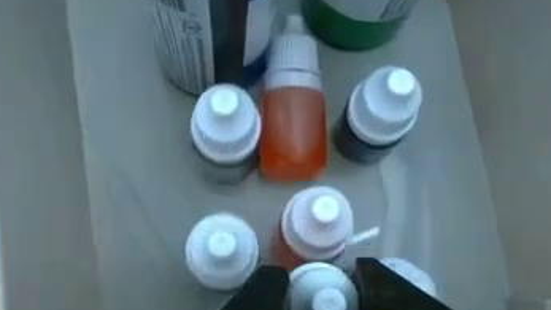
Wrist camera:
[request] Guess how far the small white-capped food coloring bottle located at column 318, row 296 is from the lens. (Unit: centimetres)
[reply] 9.2
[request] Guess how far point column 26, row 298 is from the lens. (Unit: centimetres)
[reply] 10.3
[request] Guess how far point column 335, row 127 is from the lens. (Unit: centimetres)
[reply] 15.7
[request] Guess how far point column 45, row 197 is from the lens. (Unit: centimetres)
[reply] 12.2
